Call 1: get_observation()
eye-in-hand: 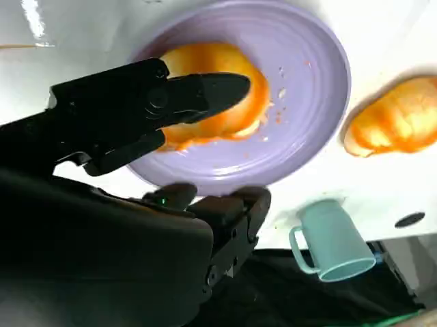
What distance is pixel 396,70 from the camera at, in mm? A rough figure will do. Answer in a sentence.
The depth is 231 mm.
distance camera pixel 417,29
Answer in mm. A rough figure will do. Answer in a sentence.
I'd estimate 210 mm.
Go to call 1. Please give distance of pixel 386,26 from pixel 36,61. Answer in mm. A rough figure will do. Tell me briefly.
Estimated: 259 mm.
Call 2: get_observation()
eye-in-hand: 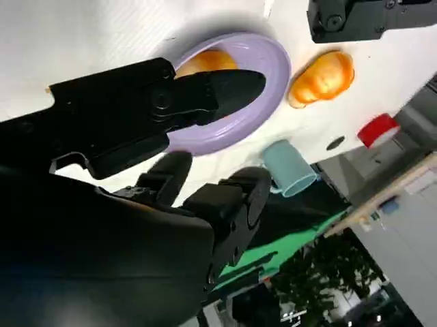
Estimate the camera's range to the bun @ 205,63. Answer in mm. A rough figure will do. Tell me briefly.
281 mm, roughly.
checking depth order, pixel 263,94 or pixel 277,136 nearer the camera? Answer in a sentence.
Pixel 263,94 is nearer.
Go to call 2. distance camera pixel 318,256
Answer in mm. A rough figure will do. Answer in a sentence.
It's 2036 mm away.
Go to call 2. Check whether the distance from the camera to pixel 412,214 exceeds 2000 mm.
No.
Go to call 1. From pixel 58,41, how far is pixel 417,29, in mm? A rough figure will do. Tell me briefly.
Roughly 267 mm in a straight line.
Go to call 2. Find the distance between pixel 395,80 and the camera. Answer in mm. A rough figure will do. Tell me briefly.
Close to 535 mm.
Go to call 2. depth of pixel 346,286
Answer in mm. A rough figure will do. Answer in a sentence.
The camera is 1911 mm from pixel 346,286.
